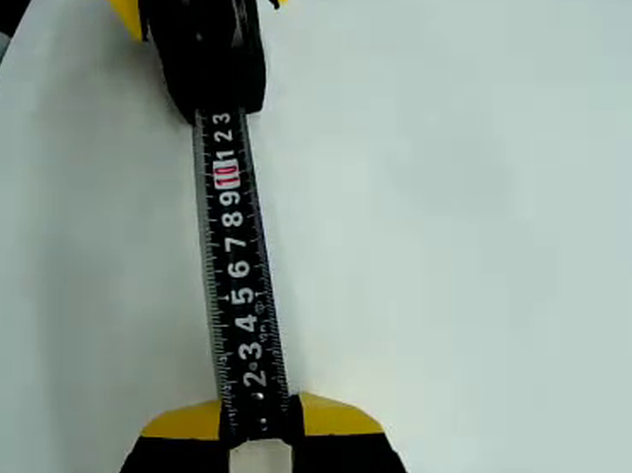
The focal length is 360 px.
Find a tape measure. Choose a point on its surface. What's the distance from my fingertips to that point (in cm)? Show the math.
Where the fingertips would meet: at (277, 396), depth ≈ 12.5 cm
Tape measure: at (247, 351), depth ≈ 11.7 cm
Ahead = object depth - fingertip depth = 11.7 - 12.5 = -0.8 cm
Right of the fingertips ≈ -1.0 cm
Down from the fingertips ≈ -2.1 cm
Total distance = √(ahead² + right² + down²) = √((-0.8)² + (-1.0)² + (-2.1)²) = 2.5 cm
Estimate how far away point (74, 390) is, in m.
0.13
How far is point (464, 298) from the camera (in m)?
0.13
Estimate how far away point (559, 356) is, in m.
0.12
